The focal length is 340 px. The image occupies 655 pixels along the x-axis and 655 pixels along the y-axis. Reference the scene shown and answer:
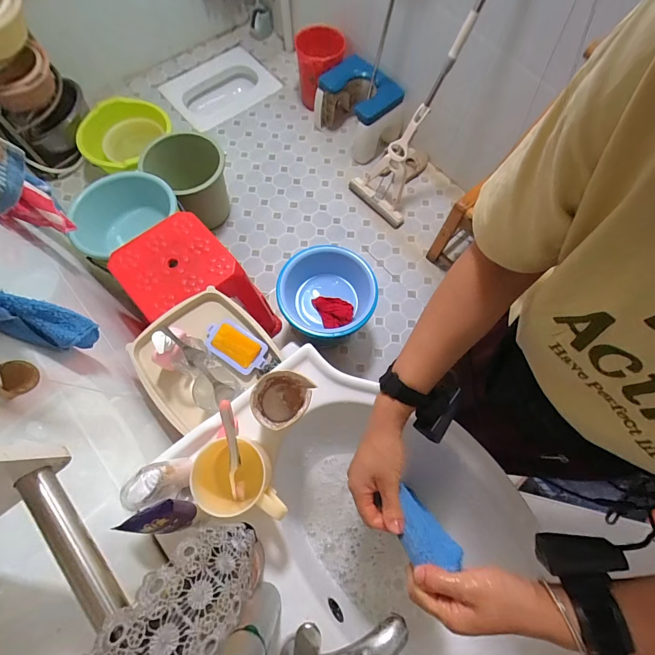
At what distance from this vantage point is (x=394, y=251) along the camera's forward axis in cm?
151.4

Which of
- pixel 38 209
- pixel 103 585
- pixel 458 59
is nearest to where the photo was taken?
pixel 103 585

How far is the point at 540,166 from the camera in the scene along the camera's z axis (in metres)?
0.25

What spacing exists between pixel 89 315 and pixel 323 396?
2.616ft

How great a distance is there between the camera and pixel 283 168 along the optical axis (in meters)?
1.60

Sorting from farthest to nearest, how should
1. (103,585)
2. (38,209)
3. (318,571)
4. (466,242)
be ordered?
(466,242) → (38,209) → (318,571) → (103,585)

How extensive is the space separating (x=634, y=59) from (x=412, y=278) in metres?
1.30

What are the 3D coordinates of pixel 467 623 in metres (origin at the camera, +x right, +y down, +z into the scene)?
(0.133, 0.281, 0.325)

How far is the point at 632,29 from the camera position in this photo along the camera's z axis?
0.18m

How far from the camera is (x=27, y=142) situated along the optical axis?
1.35m

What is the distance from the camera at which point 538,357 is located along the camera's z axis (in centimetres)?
36.9

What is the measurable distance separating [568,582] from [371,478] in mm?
205

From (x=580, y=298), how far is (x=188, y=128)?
183.2 centimetres

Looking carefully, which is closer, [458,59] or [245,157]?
[458,59]

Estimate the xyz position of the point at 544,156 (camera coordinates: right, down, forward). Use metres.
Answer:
(0.156, -0.122, 0.246)

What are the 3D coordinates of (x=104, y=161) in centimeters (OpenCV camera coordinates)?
(-88.4, -65.5, 135.4)

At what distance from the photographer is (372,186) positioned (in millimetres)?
1558

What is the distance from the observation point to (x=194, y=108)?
1.72 meters

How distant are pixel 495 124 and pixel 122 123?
4.867 feet

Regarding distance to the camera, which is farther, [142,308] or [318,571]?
[142,308]

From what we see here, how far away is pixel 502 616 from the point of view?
315 mm

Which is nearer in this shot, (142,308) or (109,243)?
(142,308)

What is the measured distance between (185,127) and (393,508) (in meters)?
1.86
